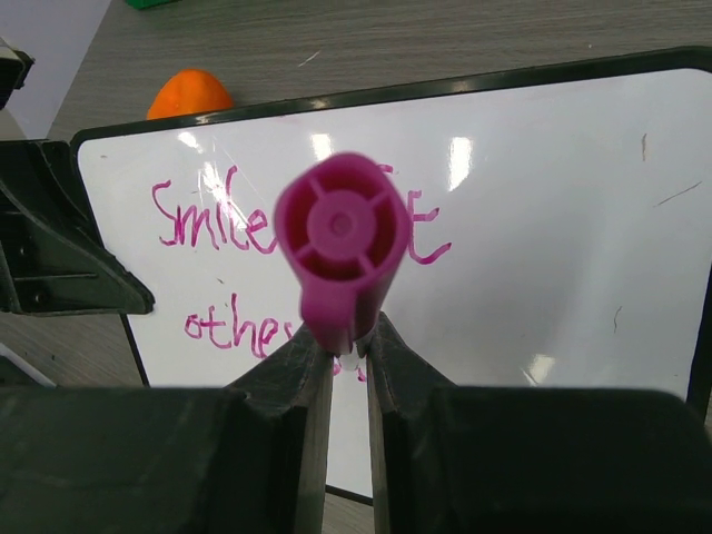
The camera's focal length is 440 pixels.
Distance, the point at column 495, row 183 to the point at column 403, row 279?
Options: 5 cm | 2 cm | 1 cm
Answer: 5 cm
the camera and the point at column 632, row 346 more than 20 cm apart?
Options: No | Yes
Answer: No
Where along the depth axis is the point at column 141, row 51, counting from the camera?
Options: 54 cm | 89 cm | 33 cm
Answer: 54 cm
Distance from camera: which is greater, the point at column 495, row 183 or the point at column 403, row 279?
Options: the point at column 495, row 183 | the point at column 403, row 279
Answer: the point at column 403, row 279
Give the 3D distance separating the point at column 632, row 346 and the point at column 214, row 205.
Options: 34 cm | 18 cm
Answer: 18 cm
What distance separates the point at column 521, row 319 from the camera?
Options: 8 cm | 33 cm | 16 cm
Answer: 16 cm
